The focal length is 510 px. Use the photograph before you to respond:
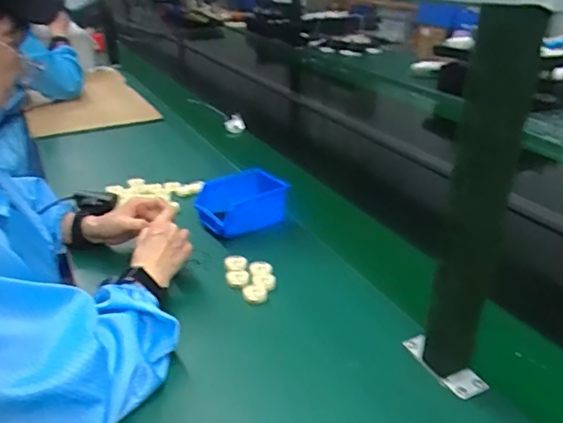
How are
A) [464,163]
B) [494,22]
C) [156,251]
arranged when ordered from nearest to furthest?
[494,22], [464,163], [156,251]

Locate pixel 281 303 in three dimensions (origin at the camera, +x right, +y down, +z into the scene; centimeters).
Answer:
(0.1, 13.2, 72.7)

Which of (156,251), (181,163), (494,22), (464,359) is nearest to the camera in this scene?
(494,22)

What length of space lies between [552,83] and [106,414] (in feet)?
5.153

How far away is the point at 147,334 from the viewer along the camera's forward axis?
0.600 m

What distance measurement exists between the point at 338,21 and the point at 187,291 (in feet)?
7.198

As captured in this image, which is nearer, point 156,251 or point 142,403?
point 142,403

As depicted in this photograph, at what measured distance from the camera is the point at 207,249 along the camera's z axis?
82.7 centimetres

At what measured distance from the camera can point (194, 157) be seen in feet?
4.710

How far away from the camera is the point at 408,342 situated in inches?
25.00

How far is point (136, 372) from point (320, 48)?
2.329 meters

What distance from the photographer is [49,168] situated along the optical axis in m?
1.364

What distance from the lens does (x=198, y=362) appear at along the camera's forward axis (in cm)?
61.7

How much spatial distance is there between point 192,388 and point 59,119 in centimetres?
111.7

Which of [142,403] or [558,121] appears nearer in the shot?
[142,403]

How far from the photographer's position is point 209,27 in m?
2.647

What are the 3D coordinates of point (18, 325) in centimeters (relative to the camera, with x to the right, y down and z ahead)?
(-25.4, 11.0, 48.8)

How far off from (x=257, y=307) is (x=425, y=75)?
1.575 metres

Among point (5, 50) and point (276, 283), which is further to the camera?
point (276, 283)

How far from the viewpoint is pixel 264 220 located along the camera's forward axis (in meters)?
0.880

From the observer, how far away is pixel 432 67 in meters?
1.983

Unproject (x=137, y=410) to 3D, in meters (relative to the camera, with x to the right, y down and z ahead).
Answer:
(-0.153, 0.210, 0.535)

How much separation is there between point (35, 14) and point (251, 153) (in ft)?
3.018
